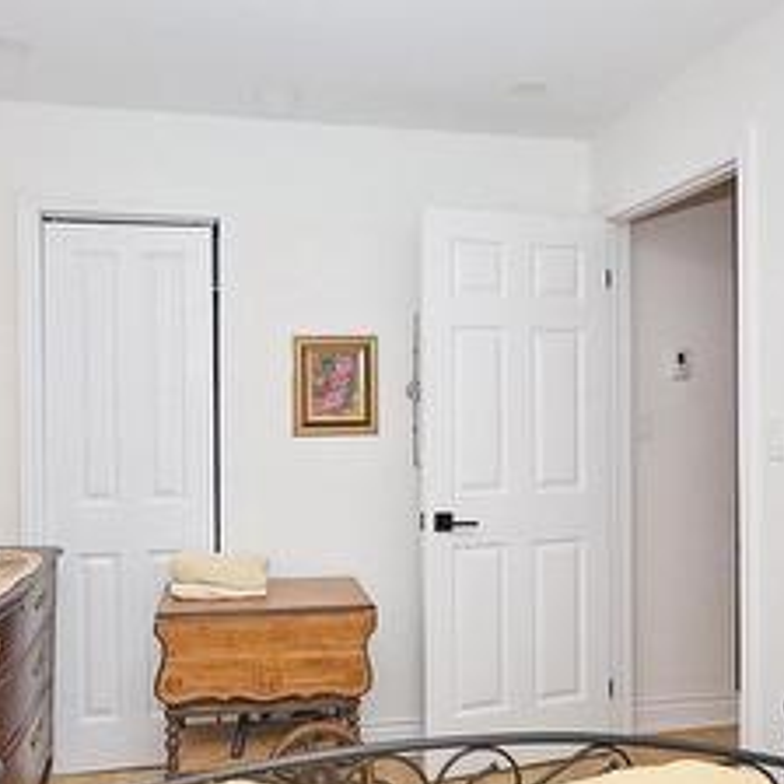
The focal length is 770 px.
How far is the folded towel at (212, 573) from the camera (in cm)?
273.5
